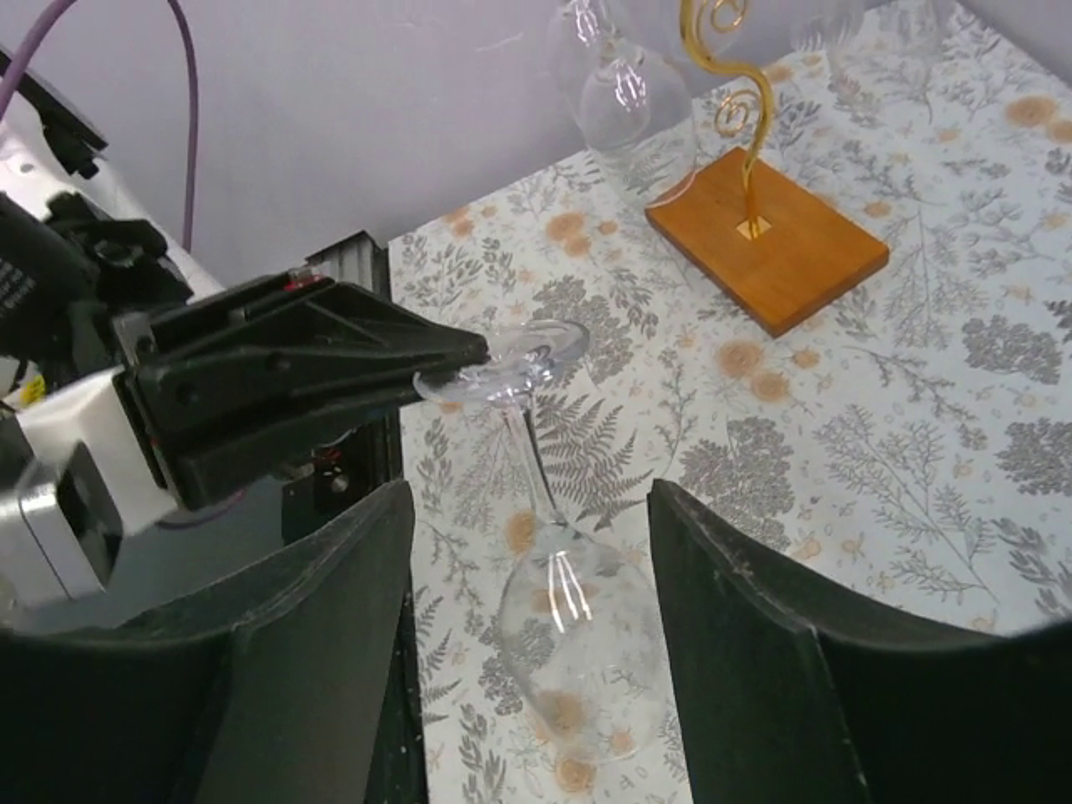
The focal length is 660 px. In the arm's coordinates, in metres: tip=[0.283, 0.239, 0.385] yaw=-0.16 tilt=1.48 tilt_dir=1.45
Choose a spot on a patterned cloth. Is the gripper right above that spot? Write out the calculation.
Patterned cloth: pixel (888, 443)
Where the gripper would land: (727, 733)
Offset right in the image ~ 0.150 m
Offset up in the image ~ 0.190 m
Image right, in the arm's axes = (cos(yaw), sin(yaw)) = (cos(-0.16), sin(-0.16)) = (0.987, -0.159)
Image up, in the arm's axes = (-sin(yaw), cos(yaw)) = (0.159, 0.987)
Move = offset right * image right + offset up * image up = 0.150 * (0.987, -0.159) + 0.190 * (0.159, 0.987) = (0.178, 0.164) m
Goal = tip + move = (0.283, 0.239) + (0.178, 0.164) = (0.461, 0.403) m
Distance to move = sqrt(0.178**2 + 0.164**2) = 0.242 m
Lined up (within 0.02 m)? 0.242 >= 0.02, so no
